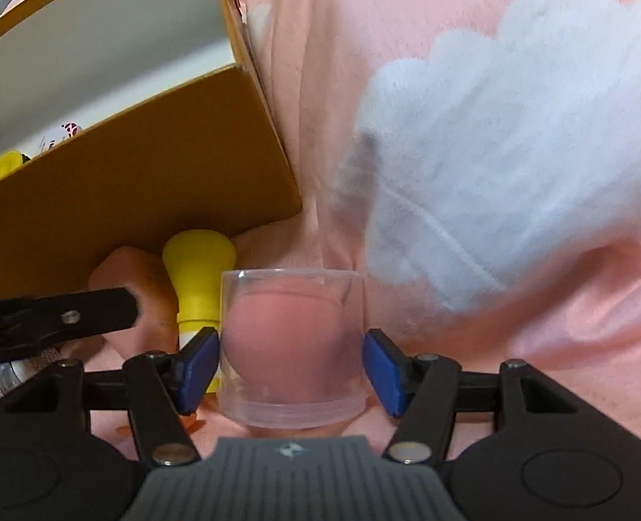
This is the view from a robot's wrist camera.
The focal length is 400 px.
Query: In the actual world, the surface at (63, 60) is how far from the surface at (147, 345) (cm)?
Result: 27.3 cm
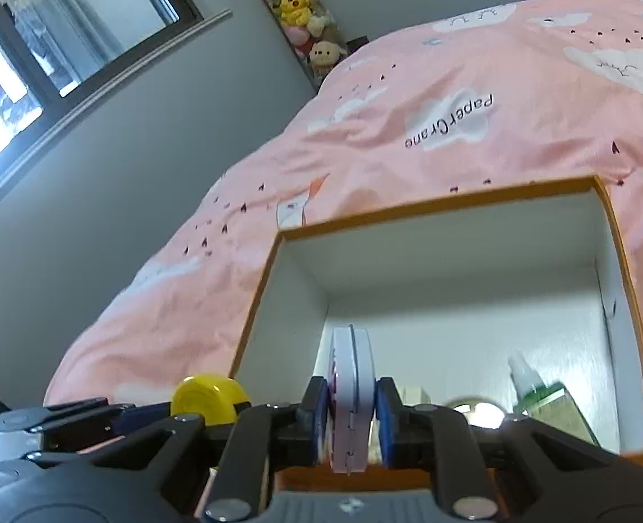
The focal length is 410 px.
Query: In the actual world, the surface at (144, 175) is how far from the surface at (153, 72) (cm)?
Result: 42.6 cm
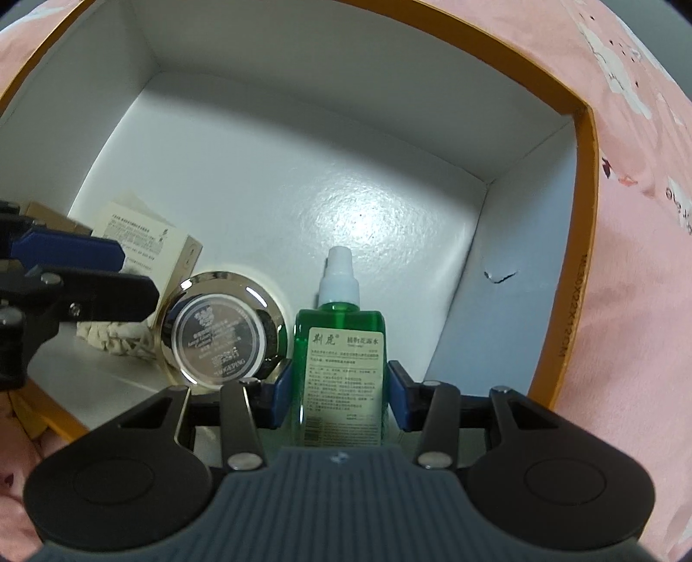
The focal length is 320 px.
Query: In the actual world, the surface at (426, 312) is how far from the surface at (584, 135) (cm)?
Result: 13.8 cm
